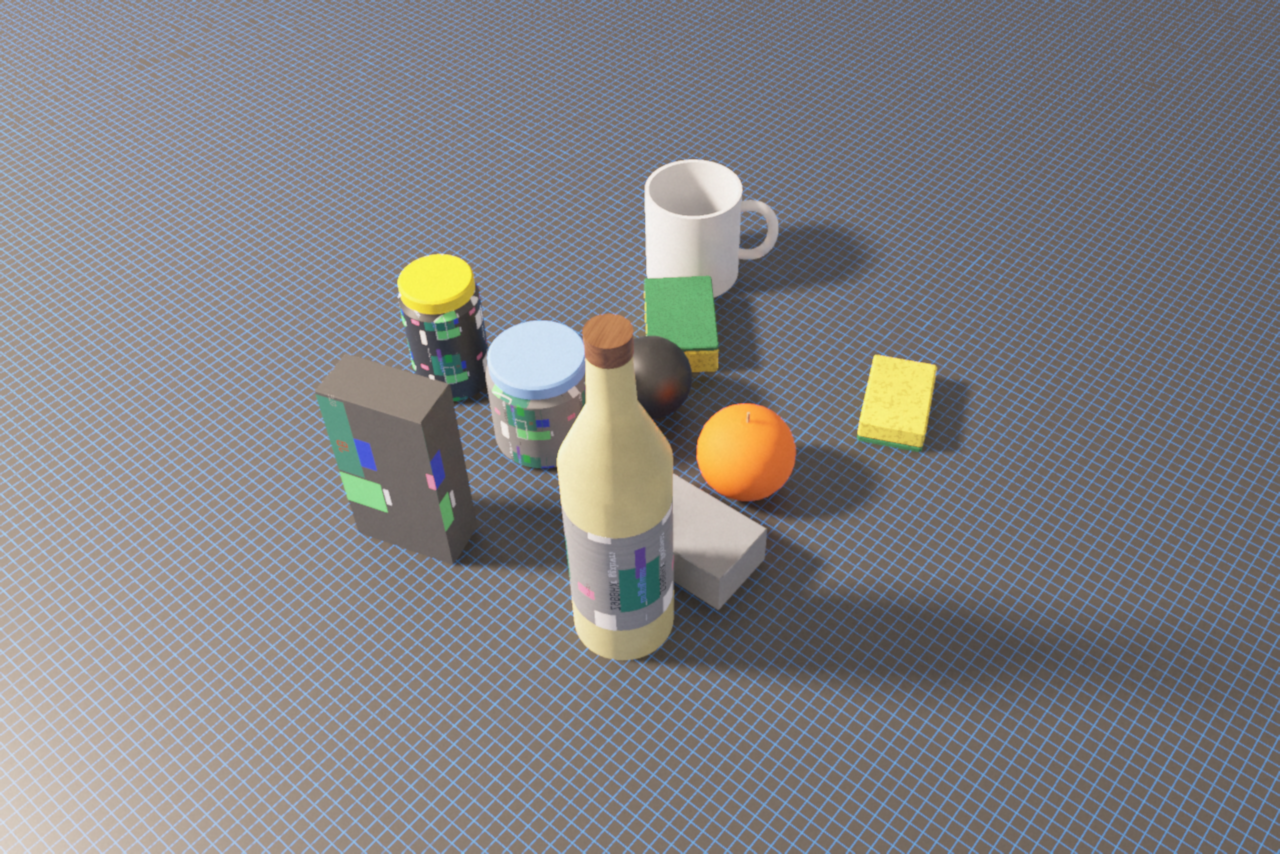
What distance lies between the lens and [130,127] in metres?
1.41

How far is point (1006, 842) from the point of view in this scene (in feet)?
2.68

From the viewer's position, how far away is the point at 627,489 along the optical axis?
0.78 m

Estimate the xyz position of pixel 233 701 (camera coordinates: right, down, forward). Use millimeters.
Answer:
(-299, 202, 901)

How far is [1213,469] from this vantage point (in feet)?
3.38

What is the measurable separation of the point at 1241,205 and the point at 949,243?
1.034ft

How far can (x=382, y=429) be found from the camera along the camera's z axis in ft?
2.89

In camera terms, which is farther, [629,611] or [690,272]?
[690,272]

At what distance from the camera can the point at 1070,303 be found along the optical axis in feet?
3.85

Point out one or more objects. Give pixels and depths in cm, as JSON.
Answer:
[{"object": "sponge", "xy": [684, 317], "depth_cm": 112.3}, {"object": "jar", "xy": [445, 323], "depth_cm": 102.7}]

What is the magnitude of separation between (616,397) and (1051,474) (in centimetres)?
46.5

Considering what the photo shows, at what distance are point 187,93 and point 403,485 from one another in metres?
0.78

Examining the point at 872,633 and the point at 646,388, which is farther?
the point at 646,388

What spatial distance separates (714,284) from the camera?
46.39 inches

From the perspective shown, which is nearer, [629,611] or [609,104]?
[629,611]

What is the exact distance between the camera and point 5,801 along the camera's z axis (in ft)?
2.79

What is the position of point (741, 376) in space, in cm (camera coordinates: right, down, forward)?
(9.3, -4.6, 111.7)

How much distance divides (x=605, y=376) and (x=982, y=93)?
0.88 metres
